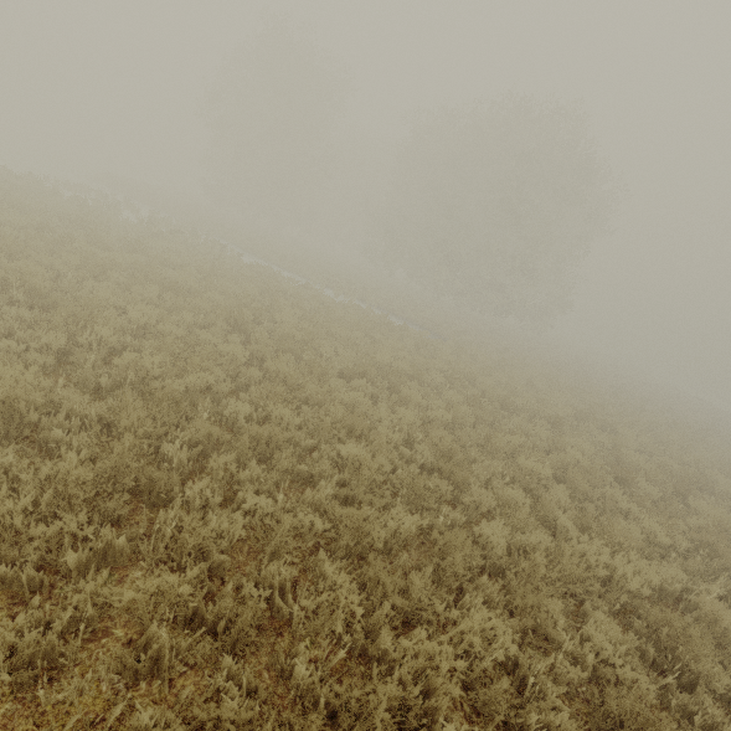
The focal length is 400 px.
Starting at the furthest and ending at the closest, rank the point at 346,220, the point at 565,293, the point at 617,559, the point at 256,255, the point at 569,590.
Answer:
the point at 346,220
the point at 565,293
the point at 256,255
the point at 617,559
the point at 569,590

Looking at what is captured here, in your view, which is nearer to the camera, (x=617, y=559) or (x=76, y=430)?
(x=76, y=430)

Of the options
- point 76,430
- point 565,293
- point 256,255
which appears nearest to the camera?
point 76,430

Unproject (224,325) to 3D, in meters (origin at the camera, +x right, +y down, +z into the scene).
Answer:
(-3.41, -0.95, 9.50)

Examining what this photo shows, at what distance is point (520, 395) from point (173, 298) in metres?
11.9

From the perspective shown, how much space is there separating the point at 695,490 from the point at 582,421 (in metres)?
4.25

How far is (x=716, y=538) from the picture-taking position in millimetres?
8203

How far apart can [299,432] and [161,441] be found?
2.01 metres

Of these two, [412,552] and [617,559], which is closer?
[412,552]

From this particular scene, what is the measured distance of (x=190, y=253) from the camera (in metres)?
16.4

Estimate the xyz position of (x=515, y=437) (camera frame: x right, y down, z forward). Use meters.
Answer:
(3.44, 1.66, 9.14)

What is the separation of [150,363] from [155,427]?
1.44 metres

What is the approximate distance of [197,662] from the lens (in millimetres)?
3008

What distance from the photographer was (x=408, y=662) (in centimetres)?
325

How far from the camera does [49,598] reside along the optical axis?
10.1ft

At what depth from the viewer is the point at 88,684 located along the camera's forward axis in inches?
104

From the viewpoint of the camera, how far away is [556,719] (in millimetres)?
3361

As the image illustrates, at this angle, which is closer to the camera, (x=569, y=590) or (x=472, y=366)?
(x=569, y=590)

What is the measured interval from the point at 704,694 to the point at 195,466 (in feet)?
21.1

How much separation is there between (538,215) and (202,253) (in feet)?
83.1

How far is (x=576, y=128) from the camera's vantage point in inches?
1298

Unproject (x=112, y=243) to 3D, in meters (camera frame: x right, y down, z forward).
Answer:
(-9.13, -4.37, 14.24)
